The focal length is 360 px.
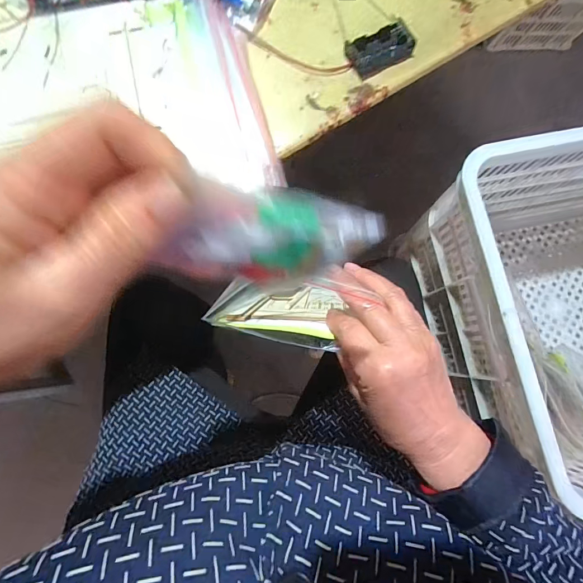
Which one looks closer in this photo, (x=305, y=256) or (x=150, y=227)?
(x=150, y=227)

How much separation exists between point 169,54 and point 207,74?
34 millimetres

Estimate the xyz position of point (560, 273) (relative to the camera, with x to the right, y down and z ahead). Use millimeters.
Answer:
(534, -37, 719)

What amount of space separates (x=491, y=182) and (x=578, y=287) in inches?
14.84

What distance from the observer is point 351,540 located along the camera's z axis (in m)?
0.18

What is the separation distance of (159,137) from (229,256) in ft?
0.17

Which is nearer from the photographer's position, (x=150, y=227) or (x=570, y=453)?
(x=150, y=227)

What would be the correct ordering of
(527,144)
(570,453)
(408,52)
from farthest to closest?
(570,453)
(527,144)
(408,52)

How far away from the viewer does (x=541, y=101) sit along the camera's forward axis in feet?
3.62

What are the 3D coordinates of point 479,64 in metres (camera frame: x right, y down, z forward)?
(0.598, -0.725, 1.151)

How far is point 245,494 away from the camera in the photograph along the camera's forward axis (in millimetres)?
186

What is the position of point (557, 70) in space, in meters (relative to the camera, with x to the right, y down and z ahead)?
(0.781, -0.650, 1.060)

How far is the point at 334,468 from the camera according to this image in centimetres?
20.6

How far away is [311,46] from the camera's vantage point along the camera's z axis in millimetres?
343

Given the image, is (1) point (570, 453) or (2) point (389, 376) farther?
(1) point (570, 453)

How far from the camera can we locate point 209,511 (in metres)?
0.17

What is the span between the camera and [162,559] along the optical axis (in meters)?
0.15

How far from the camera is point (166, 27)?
297 mm

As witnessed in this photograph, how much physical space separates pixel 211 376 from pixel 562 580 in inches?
16.35

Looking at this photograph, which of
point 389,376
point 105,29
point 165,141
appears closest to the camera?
point 165,141

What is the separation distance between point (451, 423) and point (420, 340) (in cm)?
6.5

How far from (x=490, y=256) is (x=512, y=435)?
0.22 m

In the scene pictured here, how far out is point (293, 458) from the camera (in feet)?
0.66
